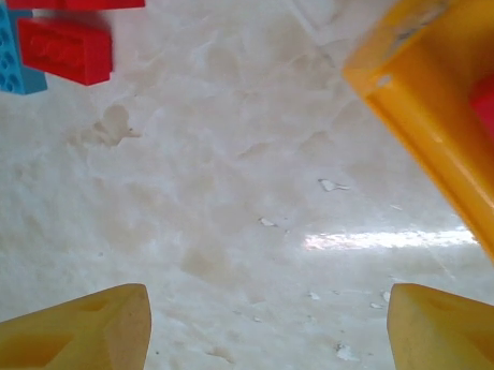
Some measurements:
To bring the orange bin seen at (427, 130) to the middle of the view, should the viewport pan left or right?

right

Would moving the gripper left in the camera's view bring it closer to the loose bricks seen at (57, 28)?

yes

